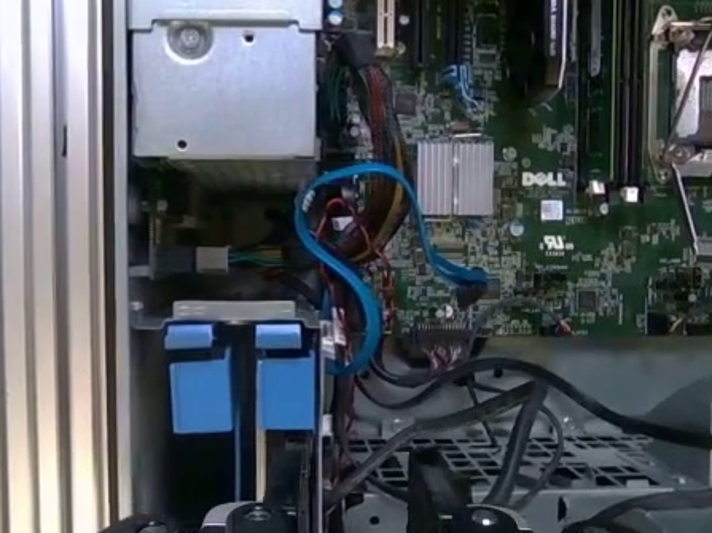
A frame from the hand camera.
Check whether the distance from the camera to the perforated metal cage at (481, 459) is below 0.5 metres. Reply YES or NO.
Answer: YES
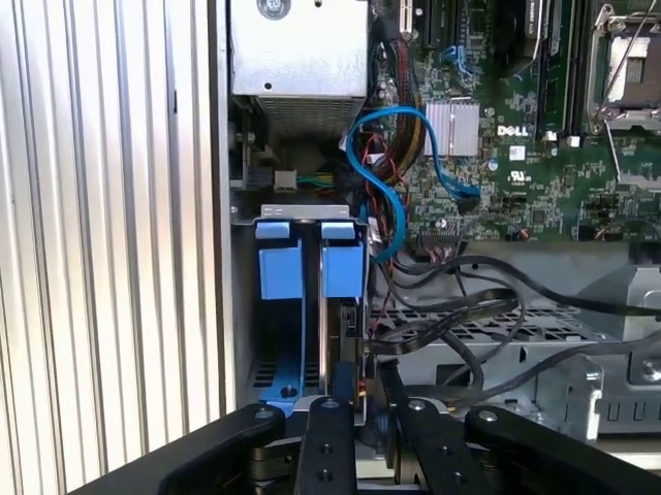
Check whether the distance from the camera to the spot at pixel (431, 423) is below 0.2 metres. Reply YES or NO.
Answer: YES
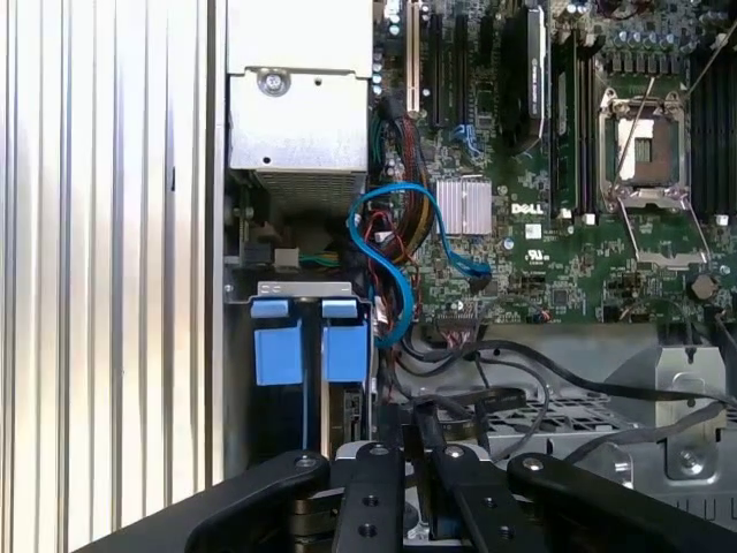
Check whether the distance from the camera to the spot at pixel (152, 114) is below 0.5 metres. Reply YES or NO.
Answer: YES
